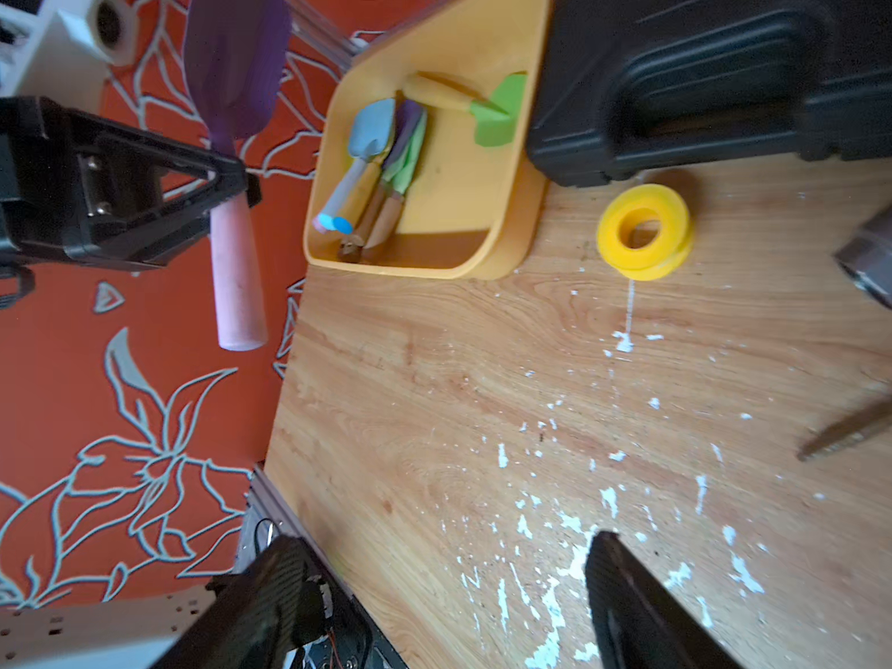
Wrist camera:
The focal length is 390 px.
Operator: Would the purple shovel be cut away before the middle if you cropped the photo bit by bit from its left side?
A) no B) yes
Robot: B
Operator: Pushed sideways the long way to the frame's border, which border does the pink handle hit, right or left?
A) left B) right
Robot: B
Operator: If you stood behind the camera looking the way it points, which hand would be on the side of the pink handle: left or right?
A) right B) left
Robot: B
Operator: Is the gripper's right side, from the camera's view, the side facing the purple shovel?
A) yes B) no
Robot: B
